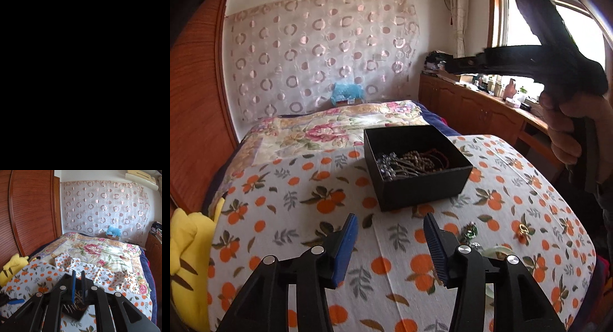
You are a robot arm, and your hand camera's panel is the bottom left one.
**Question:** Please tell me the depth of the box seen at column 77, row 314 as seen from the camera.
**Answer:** About 6.0 inches from the camera.

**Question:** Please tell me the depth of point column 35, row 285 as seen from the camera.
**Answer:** About 10.5 inches from the camera.

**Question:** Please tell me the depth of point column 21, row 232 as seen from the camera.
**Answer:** About 26.6 inches from the camera.

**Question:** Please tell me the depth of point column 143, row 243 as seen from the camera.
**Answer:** About 59.8 inches from the camera.

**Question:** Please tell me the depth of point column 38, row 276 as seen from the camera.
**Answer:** About 12.3 inches from the camera.

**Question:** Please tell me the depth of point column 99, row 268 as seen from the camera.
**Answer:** About 28.1 inches from the camera.

